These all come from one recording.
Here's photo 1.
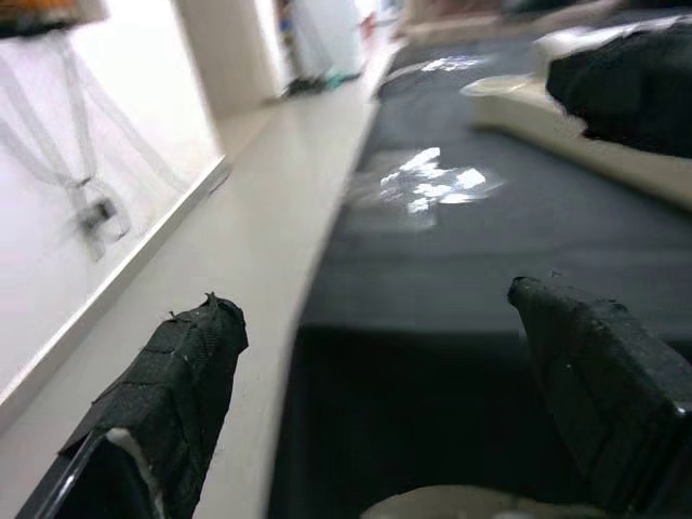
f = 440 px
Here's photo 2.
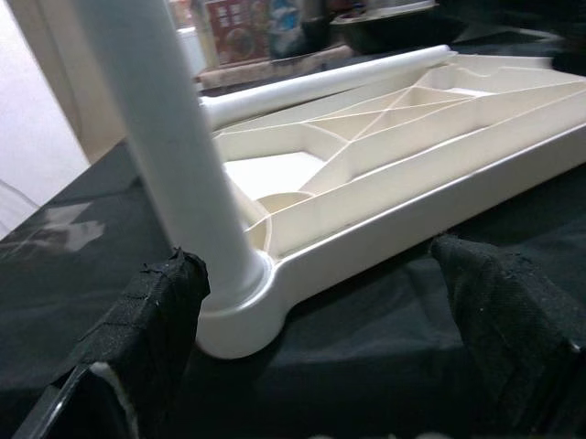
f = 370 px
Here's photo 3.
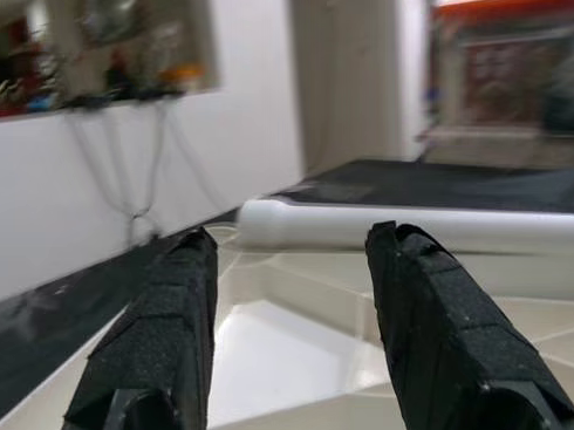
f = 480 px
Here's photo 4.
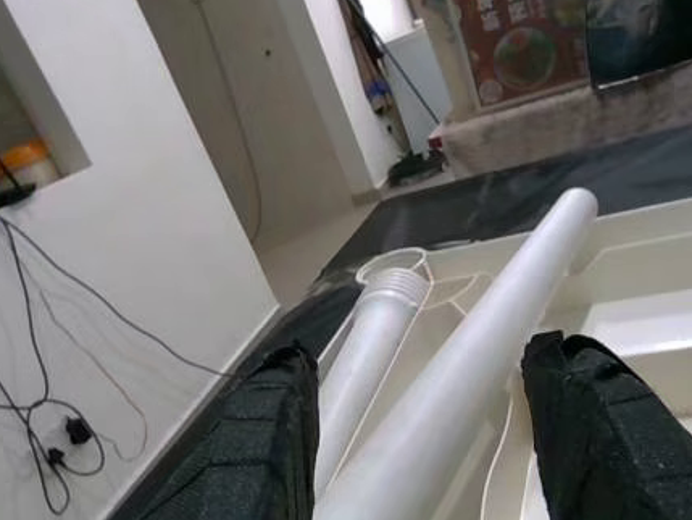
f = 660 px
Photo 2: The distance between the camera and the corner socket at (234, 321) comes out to 17.1 centimeters.
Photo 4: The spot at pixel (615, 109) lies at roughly 90.2 centimeters from the camera.
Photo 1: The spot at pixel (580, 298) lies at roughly 8.3 centimeters from the camera.
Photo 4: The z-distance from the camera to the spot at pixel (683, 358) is 23.5 centimeters.
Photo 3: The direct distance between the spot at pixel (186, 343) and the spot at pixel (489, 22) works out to 111.6 centimeters.
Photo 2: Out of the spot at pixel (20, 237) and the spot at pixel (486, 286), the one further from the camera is the spot at pixel (20, 237).
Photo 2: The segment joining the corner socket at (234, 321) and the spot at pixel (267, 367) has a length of 3.2 centimeters.
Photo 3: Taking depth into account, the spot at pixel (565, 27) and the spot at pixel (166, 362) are 109.9 centimeters apart.
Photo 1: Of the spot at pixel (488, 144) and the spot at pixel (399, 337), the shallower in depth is the spot at pixel (399, 337).
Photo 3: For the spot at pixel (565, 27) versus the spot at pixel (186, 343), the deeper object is the spot at pixel (565, 27).
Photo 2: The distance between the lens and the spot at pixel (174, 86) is 12.3 centimeters.
